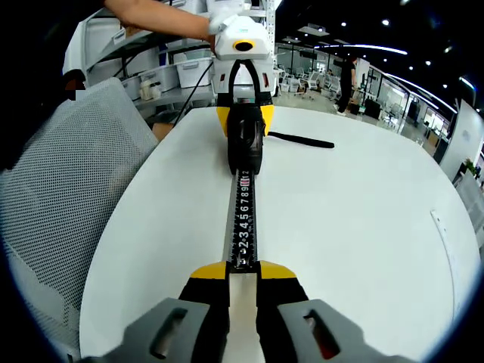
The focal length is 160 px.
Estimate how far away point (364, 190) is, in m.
0.207
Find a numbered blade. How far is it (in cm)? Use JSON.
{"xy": [244, 236], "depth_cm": 14.1}
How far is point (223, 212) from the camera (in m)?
0.181
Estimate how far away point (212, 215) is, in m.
0.178
